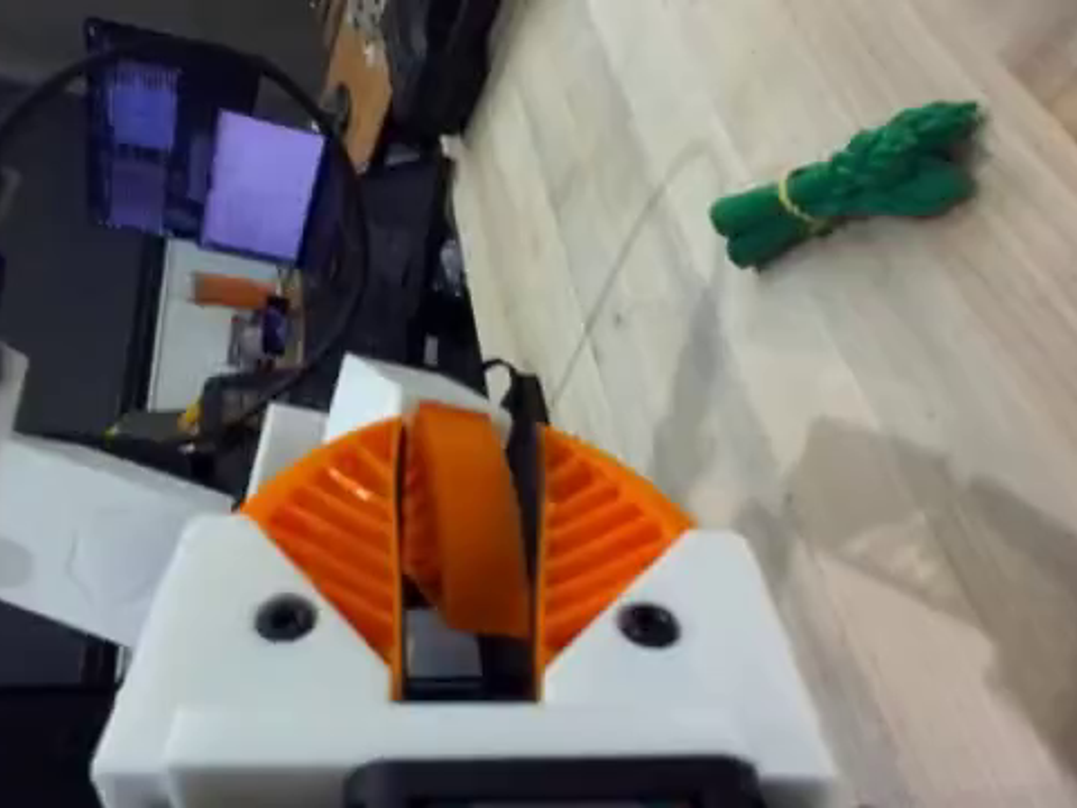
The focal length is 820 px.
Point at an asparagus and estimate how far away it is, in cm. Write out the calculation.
Pixel: (842, 176)
Edge pixels: (727, 255), (976, 135)
Size in the image = √((976 - 727)² + (255 - 135)²) = 276 px
True size ≈ 9.0 cm
Depth = focal length × true size / size in the image = 820 × 9.0 / 276 = 26.7 cm
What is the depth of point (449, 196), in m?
0.72
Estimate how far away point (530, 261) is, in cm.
54.0
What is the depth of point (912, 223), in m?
0.26
